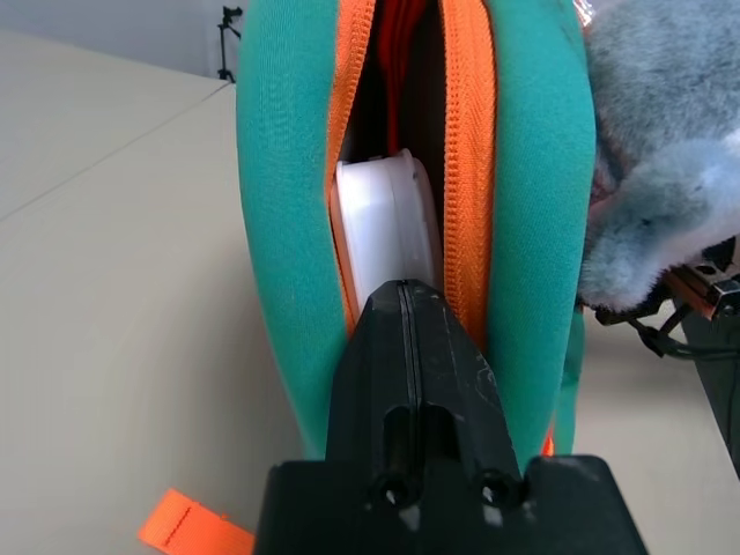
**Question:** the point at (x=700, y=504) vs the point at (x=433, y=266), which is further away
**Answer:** the point at (x=700, y=504)

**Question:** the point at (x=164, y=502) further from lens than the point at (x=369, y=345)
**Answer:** yes

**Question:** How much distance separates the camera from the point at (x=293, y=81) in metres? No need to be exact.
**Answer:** ~0.10 metres

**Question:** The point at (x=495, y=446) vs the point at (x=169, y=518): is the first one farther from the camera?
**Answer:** no

